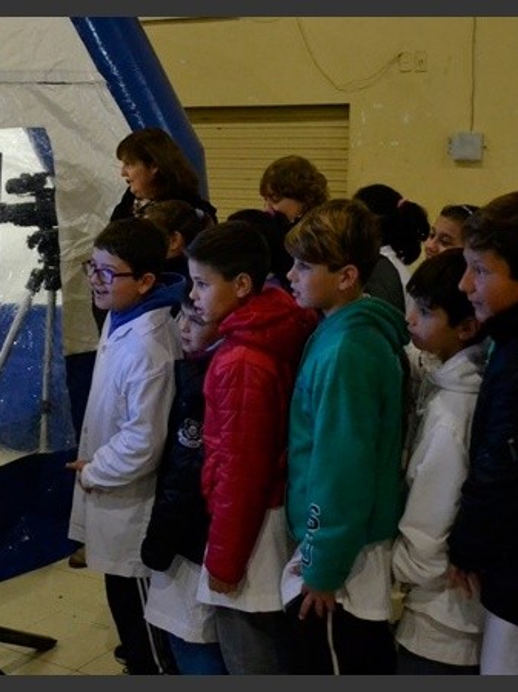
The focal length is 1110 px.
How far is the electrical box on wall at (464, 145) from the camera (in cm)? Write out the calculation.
Opposite edges: (448, 147), (485, 147)
True size ≈ 21.6 cm
Size in the image = 485 − 448 = 37 px
Depth = focal length × true size ÷ size in the image = 1110 × 21.6 ÷ 37 = 648.0 cm
